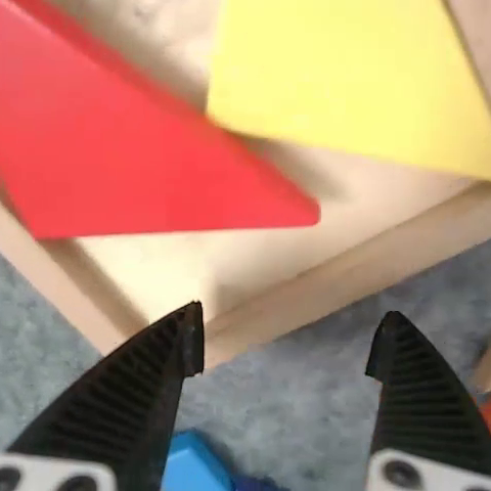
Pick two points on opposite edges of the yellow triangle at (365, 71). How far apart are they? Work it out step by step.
Actual size ≈ 5.5 cm
Endpoints: (216, 43), (482, 94)
Apparent size = √((482 − 216)² + (94 − 43)²) = 271 px
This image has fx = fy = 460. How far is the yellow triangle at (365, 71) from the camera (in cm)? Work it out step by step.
Distance = focal length × actual size ÷ apparent size = 460 × 5.5 ÷ 271 = 9.3 cm
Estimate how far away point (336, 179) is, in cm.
11.2
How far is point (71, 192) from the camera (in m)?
0.106
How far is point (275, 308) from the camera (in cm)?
12.3
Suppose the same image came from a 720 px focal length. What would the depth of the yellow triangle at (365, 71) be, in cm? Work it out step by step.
Distance = focal length × actual size ÷ apparent size = 720 × 5.5 ÷ 271 = 14.6 cm
